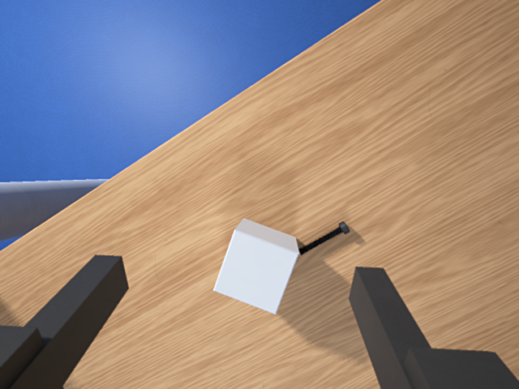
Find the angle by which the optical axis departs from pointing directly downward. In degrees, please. 6
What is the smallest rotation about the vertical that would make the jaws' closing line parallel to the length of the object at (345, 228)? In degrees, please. 33
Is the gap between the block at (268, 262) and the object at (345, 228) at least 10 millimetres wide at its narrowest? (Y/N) N.
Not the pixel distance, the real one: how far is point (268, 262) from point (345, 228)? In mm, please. 87
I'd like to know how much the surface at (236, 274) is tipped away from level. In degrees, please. 0
